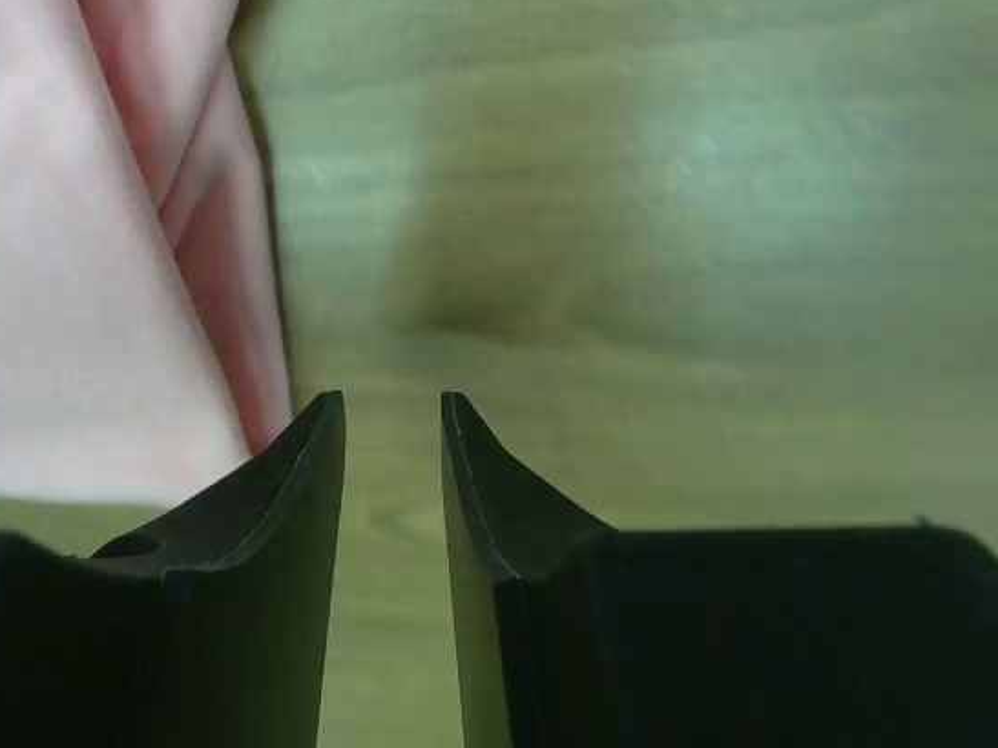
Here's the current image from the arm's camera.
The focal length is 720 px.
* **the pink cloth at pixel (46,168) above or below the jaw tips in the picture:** above
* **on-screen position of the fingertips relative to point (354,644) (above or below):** above
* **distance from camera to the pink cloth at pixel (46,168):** 13.2 centimeters
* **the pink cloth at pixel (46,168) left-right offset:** left by 6.3 centimeters
